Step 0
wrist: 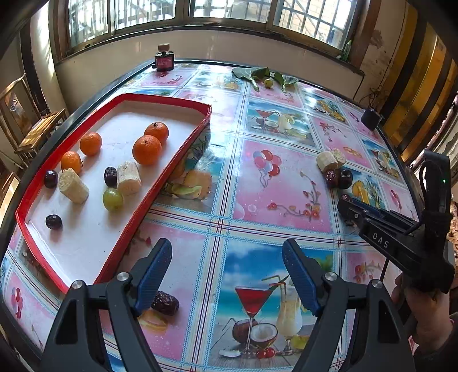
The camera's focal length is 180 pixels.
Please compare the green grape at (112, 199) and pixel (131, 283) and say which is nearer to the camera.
pixel (131, 283)
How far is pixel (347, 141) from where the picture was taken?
29.0 centimeters
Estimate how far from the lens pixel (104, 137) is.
21.7 centimeters
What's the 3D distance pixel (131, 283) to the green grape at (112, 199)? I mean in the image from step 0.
10.9 centimeters
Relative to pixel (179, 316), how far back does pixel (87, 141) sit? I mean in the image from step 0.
5.8 centimeters
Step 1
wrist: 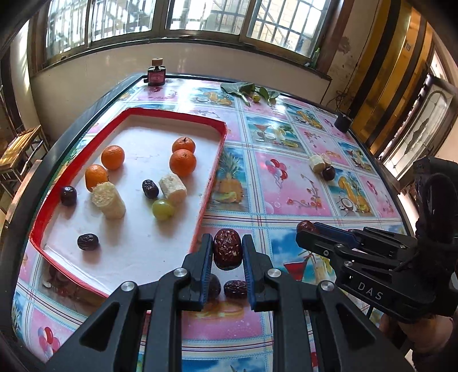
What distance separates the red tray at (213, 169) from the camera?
22.4 centimeters
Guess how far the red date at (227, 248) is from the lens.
10.9 centimeters
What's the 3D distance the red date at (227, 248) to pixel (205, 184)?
12.8 centimeters
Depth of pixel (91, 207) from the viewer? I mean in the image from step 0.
15.5 centimeters
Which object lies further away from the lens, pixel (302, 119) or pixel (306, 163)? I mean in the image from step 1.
pixel (302, 119)
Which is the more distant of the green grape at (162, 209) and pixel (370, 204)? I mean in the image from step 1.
pixel (370, 204)
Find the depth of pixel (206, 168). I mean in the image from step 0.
20.3 centimeters
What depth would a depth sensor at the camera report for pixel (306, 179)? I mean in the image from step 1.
27.7 centimeters
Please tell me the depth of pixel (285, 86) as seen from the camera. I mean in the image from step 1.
110.4 centimeters
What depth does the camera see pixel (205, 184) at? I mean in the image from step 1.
22.4 centimeters
